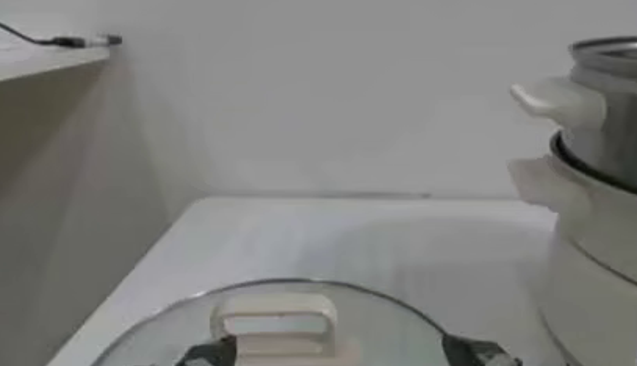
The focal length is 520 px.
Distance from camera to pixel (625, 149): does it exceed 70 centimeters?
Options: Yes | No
No
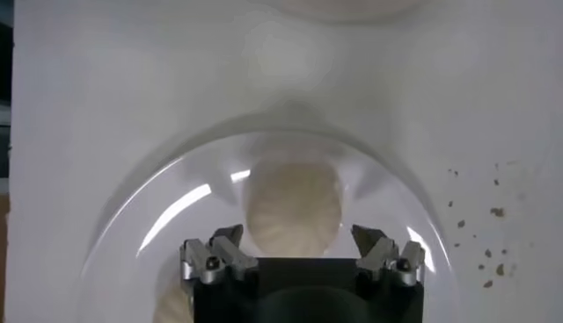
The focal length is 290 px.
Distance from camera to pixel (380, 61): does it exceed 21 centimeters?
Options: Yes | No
Yes
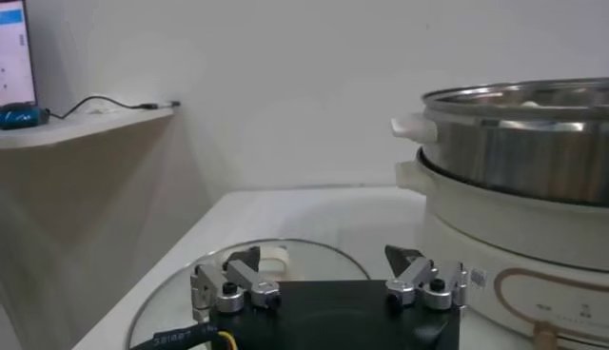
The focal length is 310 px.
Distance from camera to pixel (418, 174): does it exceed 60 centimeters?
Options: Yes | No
No
